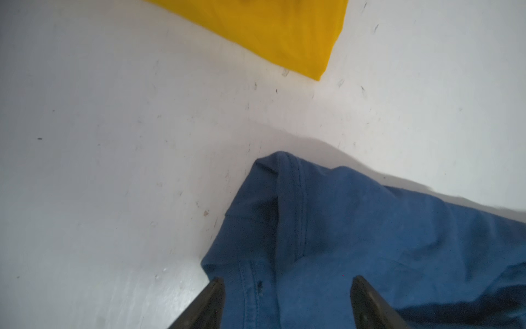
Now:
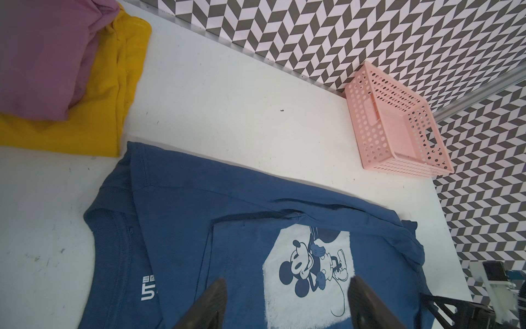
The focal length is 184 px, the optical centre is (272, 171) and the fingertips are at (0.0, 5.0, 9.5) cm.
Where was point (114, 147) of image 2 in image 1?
[318, 61]
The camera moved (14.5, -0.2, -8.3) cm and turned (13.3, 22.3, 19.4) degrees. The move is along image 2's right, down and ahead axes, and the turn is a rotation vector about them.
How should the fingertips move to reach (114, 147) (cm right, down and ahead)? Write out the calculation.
In image 1: (318, 61)
Lens distortion: small
Corrected for the turn = (318, 61) rotated by (-13.3, -22.3, -19.4) degrees = (216, 115)
Parallax in x = 216 - 114 = 102 px
Pixels from centre = 216 - 272 = -56 px
Depth = (focal length * move right - pixels from centre * move ahead) / parallax = (184 * 14.5 - (-56) * (-8.3)) / 102 = (2668 - 464.8) / 102 = 2203.2 / 102 = 21.6 cm
Right of the camera = (x - centre x) * depth / focal length = (114 - 272) * 21.6 / 184 = -18.5 cm
Down from the camera = (y - centre y) * depth / focal length = (147 - 171) * 21.6 / 184 = -2.8 cm
Offset = (right, down, depth) - fingertips = (-18.5, -2.8, 21.6) - (0.0, 5.0, 9.5) = (-18.5, -7.8, 12.1) cm
Between the fingers? no
